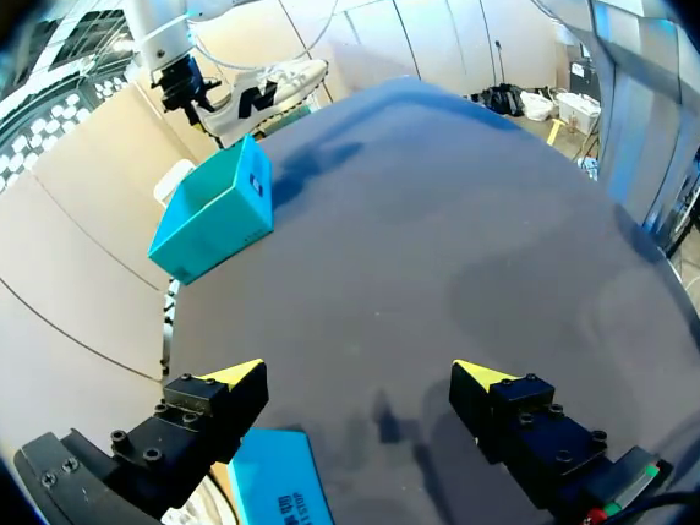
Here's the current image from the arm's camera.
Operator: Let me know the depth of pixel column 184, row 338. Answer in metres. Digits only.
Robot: 0.476
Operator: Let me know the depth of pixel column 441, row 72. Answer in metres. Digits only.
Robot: 1.783
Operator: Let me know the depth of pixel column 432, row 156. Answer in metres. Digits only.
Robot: 0.504
